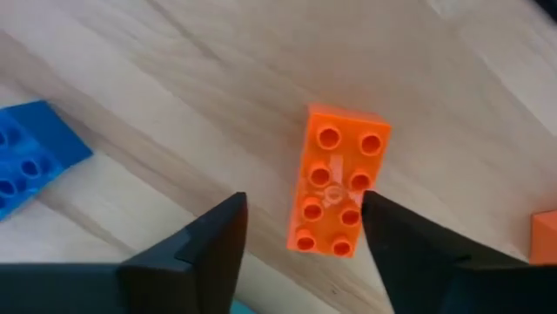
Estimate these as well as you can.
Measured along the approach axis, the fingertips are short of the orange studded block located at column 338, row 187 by 1.6 centimetres.
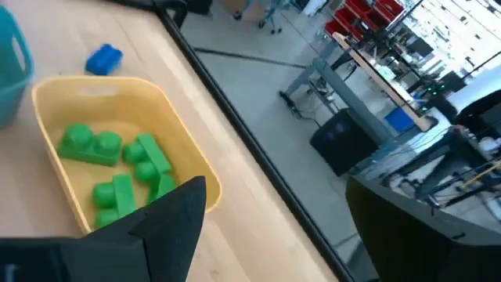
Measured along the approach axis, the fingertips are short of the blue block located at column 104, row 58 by 32.5 centimetres.
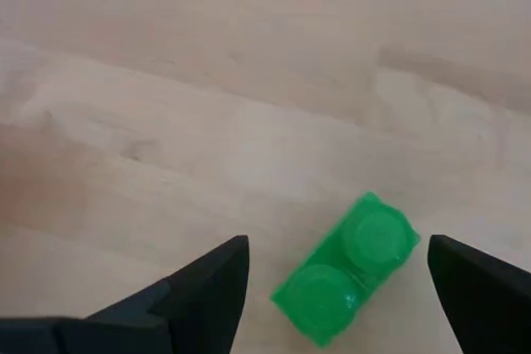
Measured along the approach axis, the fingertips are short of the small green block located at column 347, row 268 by 1.1 centimetres.
